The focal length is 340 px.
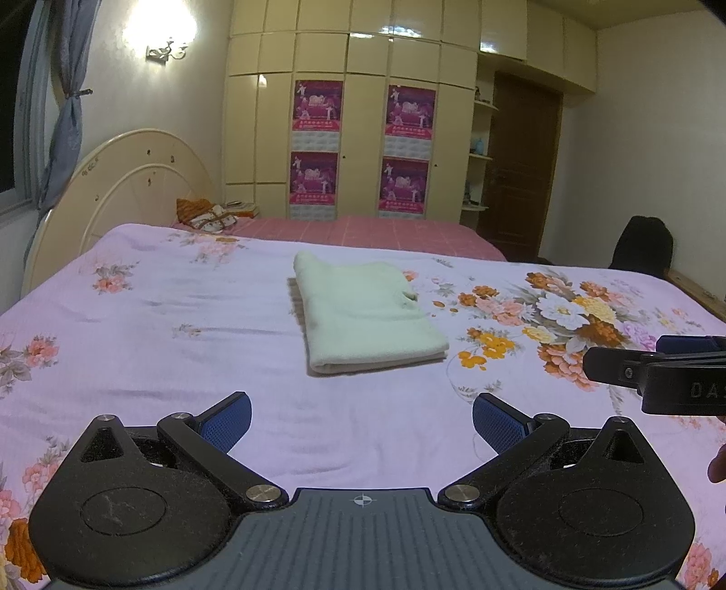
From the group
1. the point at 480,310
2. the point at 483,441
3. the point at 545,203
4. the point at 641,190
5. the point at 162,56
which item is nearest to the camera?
the point at 483,441

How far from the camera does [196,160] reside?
1.947 metres

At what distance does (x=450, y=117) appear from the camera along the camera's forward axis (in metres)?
2.381

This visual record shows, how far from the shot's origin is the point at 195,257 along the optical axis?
2.205 ft

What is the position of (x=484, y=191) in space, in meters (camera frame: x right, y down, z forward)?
(1.206, -1.238, 3.112)

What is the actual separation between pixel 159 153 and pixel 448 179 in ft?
7.203

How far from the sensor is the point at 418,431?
32.8cm

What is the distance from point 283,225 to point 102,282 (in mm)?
1656

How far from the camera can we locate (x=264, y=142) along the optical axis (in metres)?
2.456

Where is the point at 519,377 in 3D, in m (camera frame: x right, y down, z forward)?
(0.206, 0.084, 0.416)

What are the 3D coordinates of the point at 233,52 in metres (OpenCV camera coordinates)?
(-1.097, -2.199, 2.051)

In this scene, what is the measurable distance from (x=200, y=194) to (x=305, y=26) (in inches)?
64.57

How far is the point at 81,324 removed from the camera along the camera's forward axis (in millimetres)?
414

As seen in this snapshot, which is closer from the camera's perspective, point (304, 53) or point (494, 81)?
point (304, 53)

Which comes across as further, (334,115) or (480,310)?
(334,115)

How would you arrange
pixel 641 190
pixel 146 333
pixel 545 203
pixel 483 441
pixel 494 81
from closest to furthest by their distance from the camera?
1. pixel 483 441
2. pixel 146 333
3. pixel 641 190
4. pixel 494 81
5. pixel 545 203

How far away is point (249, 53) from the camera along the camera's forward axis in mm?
2070

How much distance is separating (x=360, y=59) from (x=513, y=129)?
166.9 centimetres

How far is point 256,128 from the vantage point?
239.3 cm

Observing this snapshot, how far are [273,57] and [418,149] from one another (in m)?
1.457

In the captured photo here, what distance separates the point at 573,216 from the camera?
2897 millimetres

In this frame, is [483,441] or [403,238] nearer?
[483,441]

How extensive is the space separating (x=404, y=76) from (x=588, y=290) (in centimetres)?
238.4
